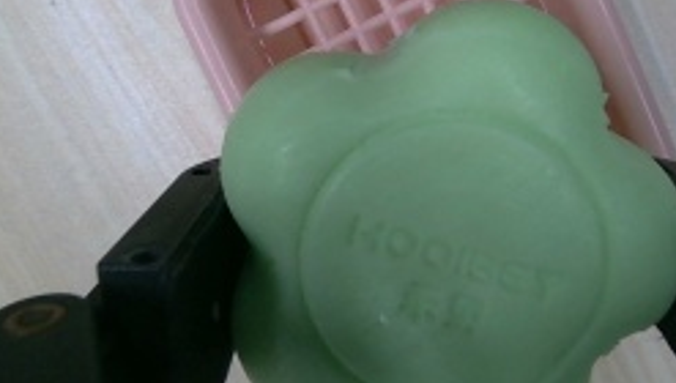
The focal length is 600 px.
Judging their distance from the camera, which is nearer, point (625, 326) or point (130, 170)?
point (625, 326)

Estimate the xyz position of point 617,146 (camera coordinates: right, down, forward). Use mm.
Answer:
(34, -5, 70)

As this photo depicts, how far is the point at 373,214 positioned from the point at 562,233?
0.071 feet

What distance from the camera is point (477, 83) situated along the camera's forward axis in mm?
67

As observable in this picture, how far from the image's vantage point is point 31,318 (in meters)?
0.068

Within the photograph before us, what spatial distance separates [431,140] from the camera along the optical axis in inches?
2.63

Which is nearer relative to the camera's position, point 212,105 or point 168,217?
point 168,217

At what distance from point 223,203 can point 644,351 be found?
0.137m

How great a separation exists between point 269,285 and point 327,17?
0.083 meters

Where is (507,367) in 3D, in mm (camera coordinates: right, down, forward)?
(20, 21, 71)

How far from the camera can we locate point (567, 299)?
0.068m

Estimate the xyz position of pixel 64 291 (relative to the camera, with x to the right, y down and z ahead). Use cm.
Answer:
(-8.0, 2.9, 18.4)

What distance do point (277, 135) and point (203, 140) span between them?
10.3 centimetres

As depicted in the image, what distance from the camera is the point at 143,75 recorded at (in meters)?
0.168

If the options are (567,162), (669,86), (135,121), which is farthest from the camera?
(135,121)

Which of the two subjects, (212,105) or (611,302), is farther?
(212,105)

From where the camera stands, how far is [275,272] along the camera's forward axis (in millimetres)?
77

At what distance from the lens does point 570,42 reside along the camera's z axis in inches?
2.72

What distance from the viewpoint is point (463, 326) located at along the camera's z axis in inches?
2.77

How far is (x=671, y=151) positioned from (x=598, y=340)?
7.4 centimetres

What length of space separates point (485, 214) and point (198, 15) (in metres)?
0.089

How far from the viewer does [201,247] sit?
7.4cm

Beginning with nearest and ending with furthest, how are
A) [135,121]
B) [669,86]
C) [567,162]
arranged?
[567,162] < [669,86] < [135,121]
